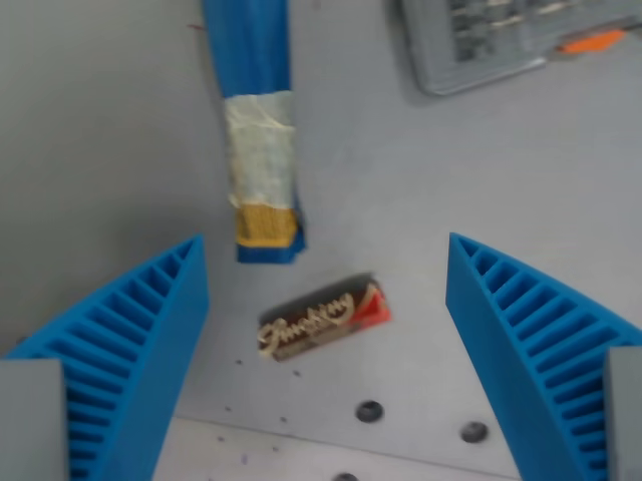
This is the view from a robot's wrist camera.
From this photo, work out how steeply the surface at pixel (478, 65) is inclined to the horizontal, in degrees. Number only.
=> 10
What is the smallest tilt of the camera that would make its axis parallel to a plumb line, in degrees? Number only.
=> 24
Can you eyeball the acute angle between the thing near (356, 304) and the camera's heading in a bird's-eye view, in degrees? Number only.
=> 66
